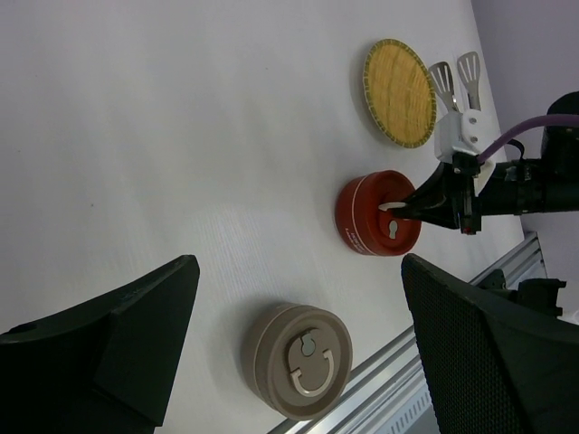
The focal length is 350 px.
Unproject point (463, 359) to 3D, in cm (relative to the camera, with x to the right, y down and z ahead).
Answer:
(4.5, 3.7, 9.2)

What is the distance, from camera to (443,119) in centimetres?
33.2

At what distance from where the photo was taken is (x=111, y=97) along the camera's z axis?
34.0 cm

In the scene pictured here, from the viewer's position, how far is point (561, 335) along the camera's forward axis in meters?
0.066

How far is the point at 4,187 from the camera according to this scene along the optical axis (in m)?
0.288

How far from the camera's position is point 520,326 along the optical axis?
0.240ft

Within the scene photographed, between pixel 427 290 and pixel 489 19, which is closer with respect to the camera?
pixel 427 290

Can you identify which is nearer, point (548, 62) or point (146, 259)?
point (146, 259)

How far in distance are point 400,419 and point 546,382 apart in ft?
1.816

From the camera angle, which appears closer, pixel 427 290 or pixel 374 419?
pixel 427 290

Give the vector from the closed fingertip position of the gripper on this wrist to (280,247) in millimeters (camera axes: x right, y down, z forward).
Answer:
(-17, 17, 287)

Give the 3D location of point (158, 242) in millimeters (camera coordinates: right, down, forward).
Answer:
(-136, 25, 354)

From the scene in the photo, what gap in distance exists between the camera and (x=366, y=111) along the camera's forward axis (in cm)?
54.5

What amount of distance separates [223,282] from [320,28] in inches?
15.00

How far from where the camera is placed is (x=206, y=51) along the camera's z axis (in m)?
0.401

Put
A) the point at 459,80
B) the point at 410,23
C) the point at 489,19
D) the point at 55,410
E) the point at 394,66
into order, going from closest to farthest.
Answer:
the point at 55,410, the point at 394,66, the point at 410,23, the point at 459,80, the point at 489,19

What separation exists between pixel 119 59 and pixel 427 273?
36.1 cm

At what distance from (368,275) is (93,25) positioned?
0.444m

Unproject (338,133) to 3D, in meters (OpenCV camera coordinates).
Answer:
(0.064, -0.121, 0.508)

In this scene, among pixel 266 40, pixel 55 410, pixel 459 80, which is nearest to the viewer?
pixel 55 410

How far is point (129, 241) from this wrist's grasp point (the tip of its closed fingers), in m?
0.247

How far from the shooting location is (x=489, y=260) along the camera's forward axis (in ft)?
2.364

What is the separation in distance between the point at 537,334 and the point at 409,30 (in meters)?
0.684

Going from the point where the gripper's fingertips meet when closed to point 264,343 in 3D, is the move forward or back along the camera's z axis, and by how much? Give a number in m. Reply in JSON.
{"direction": "forward", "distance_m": 0.206}

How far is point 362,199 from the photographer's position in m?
0.454

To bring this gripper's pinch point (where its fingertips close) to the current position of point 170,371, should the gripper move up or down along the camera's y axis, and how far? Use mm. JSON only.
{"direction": "down", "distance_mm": 33}

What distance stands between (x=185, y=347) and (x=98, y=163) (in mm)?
201
